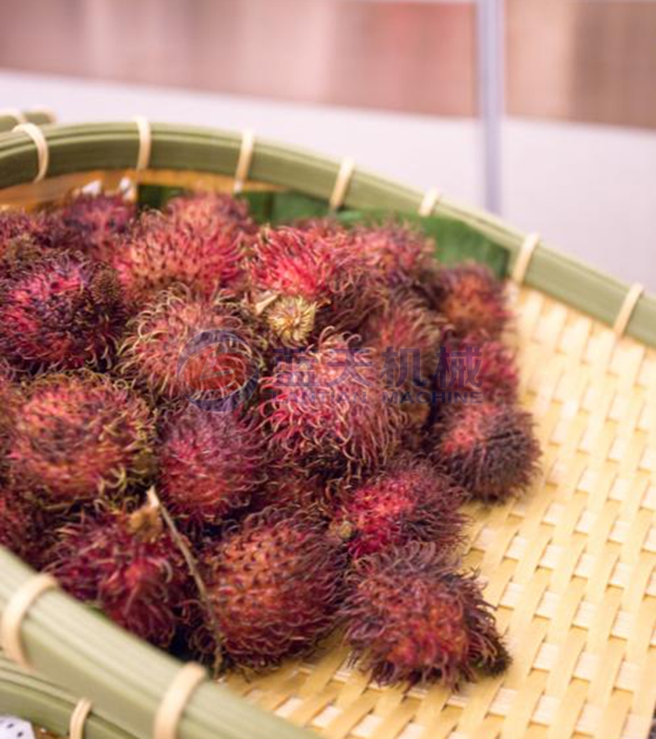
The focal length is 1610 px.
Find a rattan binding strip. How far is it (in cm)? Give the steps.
Pixel: (243, 160)
Edge pixels: (237, 193), (250, 129)
Size in pixels = sqrt((250 - 237)**2 + (193 - 129)**2) = 65 px
Actual size ~ 3.0 cm
Distance from the camera = focal length * actual size / size in pixels = 1610 * 3.0 / 65 = 74.3 cm
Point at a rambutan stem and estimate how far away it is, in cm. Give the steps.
Pixel: (192, 570)
Edge pixels: (152, 486), (220, 668)
Size in pixels = sqrt((220 - 152)**2 + (668 - 486)**2) = 194 px
Actual size ~ 6.1 cm
Distance from the camera = focal length * actual size / size in pixels = 1610 * 6.1 / 194 = 50.6 cm
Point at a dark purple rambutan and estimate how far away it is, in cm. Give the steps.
Pixel: (419, 620)
Edge pixels: (348, 581), (506, 666)
Size in pixels = sqrt((506 - 348)**2 + (666 - 581)**2) = 179 px
Actual size ~ 5.9 cm
Distance from the camera = focal length * actual size / size in pixels = 1610 * 5.9 / 179 = 53.1 cm
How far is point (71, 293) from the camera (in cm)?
55.4
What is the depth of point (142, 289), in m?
0.587
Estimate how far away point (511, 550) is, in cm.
60.9
